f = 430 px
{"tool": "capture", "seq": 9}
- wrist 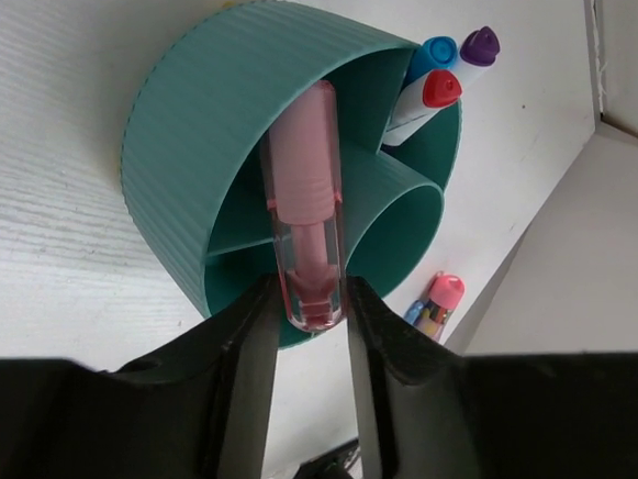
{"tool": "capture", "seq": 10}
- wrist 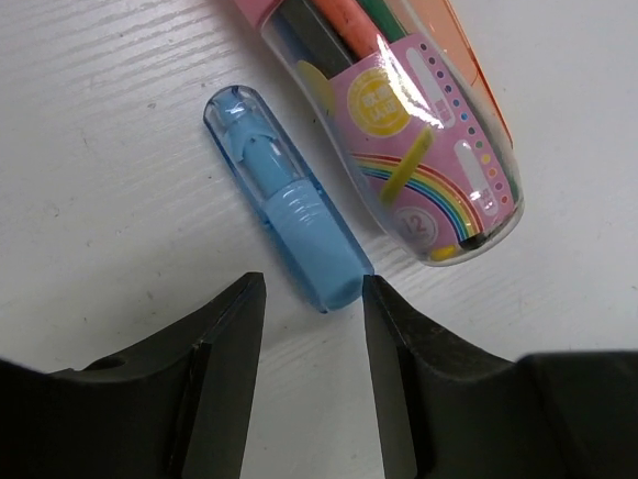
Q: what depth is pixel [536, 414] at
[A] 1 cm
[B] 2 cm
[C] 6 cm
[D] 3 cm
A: D
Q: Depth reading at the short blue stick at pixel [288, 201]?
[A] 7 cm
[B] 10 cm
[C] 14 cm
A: C
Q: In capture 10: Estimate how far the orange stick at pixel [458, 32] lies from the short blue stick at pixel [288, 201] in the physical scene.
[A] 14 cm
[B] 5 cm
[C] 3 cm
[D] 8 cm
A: D
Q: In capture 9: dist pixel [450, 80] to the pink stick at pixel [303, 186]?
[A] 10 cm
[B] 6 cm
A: B
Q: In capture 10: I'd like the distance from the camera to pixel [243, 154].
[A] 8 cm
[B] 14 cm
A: B
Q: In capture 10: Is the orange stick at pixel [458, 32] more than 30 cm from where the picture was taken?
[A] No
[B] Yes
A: A
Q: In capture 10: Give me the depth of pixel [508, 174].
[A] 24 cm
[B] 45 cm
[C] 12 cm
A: C
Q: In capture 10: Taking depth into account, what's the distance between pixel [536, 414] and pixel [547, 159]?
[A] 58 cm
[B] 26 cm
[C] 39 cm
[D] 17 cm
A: D
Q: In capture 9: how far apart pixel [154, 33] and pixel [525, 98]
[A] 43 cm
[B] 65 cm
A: A
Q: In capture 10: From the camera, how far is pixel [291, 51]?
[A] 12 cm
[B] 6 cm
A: A
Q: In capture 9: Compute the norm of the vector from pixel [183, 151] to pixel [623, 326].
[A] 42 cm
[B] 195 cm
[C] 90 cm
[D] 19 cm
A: C
